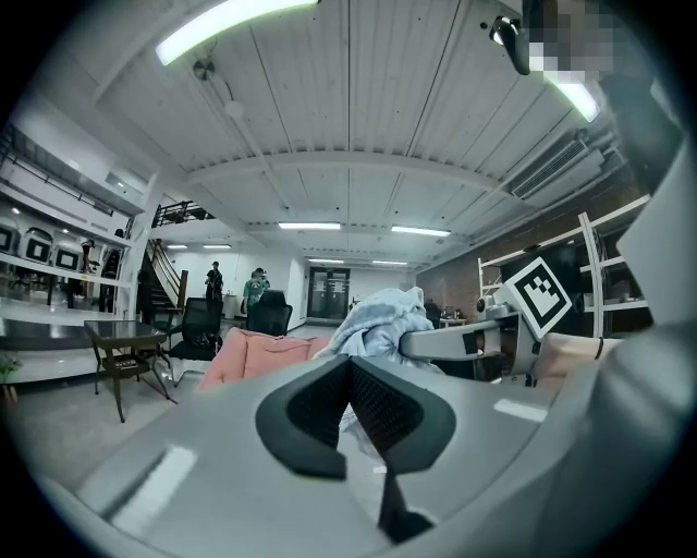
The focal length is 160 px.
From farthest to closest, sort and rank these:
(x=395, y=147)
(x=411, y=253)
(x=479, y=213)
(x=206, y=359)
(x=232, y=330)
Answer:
1. (x=411, y=253)
2. (x=479, y=213)
3. (x=395, y=147)
4. (x=206, y=359)
5. (x=232, y=330)

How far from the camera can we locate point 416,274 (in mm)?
5227

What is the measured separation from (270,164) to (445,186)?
8.560 ft

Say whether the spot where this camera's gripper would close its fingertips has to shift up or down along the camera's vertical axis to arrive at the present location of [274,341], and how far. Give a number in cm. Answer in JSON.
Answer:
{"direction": "down", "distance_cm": 32.7}

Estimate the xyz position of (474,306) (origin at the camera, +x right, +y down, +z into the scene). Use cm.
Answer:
(312.9, 70.0, 345.1)

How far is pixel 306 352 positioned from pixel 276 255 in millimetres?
4406

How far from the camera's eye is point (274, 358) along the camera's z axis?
847 millimetres

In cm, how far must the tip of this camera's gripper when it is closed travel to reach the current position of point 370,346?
4.9

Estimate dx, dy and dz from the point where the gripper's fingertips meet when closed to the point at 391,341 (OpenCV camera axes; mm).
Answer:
(36, 10, 46)

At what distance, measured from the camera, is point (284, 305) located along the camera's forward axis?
2105 mm

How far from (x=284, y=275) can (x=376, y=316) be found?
15.958 feet

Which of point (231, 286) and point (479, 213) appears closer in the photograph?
point (479, 213)

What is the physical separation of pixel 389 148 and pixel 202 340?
3.253 m

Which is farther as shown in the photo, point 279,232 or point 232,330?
point 279,232

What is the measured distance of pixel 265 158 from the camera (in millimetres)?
1672

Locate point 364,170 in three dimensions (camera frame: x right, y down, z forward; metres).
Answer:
(0.243, -1.562, 2.125)

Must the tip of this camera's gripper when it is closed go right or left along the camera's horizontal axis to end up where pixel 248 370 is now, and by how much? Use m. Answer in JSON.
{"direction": "left", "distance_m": 0.569}

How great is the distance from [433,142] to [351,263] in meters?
3.911

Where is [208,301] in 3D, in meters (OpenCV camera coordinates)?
(-1.781, 0.294, 1.737)

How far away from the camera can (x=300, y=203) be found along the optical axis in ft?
9.843

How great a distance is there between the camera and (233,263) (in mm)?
4515

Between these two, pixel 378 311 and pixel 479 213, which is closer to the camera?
pixel 378 311

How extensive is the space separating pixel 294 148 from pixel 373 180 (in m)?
1.225

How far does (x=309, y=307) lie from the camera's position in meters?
5.049

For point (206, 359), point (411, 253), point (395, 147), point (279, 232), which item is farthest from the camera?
point (411, 253)

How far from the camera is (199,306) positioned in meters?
1.643

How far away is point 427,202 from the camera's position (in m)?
2.675
